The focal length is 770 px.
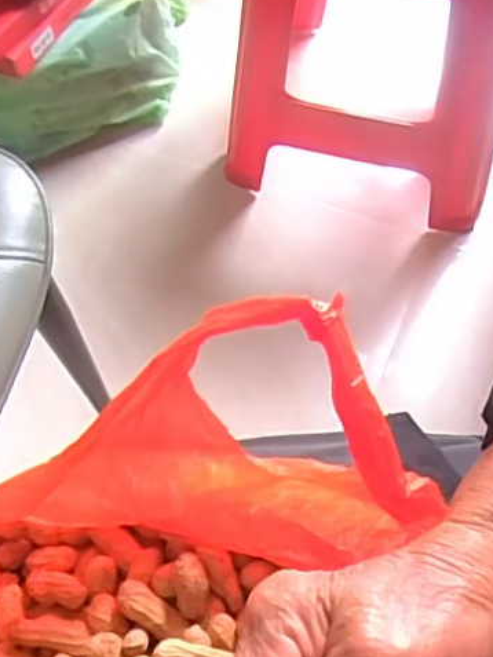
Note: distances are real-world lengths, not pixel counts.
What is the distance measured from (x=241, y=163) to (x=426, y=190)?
26.0 cm

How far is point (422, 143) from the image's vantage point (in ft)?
3.006

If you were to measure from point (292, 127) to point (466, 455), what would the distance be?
656 mm

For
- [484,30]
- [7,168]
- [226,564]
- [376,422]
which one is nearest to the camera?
[376,422]

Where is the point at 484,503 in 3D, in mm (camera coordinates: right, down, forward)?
(79, 58, 256)

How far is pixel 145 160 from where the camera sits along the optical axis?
3.757 ft

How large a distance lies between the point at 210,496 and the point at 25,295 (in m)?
0.227

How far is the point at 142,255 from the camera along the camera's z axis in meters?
1.012

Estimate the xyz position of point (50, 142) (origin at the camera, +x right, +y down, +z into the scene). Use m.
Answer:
(-0.276, -0.264, 1.083)

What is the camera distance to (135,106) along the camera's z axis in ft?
3.650

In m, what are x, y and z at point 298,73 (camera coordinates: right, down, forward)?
(0.083, -0.411, 1.209)

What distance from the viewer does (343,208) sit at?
1.039 meters

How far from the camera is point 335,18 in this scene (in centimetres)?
122.2

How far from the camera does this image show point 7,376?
19.33 inches

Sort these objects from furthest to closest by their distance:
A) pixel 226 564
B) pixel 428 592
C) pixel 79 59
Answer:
1. pixel 79 59
2. pixel 226 564
3. pixel 428 592

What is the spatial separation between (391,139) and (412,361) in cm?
28.0

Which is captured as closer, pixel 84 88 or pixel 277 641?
pixel 277 641

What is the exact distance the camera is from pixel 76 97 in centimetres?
105.3

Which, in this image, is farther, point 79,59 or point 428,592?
point 79,59

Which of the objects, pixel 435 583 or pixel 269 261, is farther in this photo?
pixel 269 261

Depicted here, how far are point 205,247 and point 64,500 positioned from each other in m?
0.701

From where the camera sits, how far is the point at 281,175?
102.8cm

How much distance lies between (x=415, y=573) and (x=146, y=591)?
5.74 inches
